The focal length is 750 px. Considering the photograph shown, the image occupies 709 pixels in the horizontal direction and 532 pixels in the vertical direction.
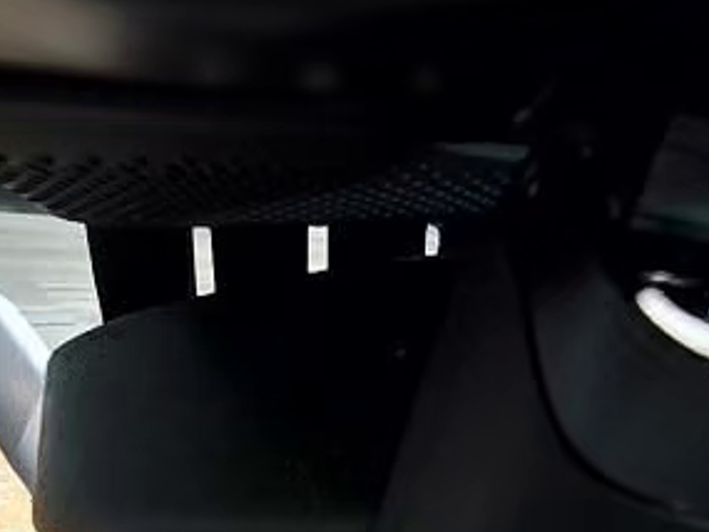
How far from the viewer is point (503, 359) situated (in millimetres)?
64

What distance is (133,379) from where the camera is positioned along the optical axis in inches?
3.51

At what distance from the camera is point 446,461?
0.067m

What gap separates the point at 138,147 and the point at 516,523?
0.044 metres

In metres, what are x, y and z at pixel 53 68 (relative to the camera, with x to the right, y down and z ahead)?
(-0.023, -0.015, 0.059)

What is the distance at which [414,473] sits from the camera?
7.1 centimetres

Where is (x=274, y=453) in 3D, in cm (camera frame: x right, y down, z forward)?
(-0.9, 2.1, 8.1)

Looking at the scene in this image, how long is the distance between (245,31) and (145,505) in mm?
54

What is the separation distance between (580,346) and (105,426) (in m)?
0.058

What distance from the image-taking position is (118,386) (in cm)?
8.9

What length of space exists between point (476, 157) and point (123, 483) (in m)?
0.055

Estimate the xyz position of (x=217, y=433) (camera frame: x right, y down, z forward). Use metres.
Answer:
(-0.016, 0.020, 0.084)

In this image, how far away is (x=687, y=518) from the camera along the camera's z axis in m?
0.056

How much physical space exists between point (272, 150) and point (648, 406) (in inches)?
1.41

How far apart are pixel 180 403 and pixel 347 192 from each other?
0.110 feet

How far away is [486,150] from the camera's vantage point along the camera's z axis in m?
0.066

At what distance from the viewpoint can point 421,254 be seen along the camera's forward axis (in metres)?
0.091

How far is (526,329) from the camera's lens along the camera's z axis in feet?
0.205
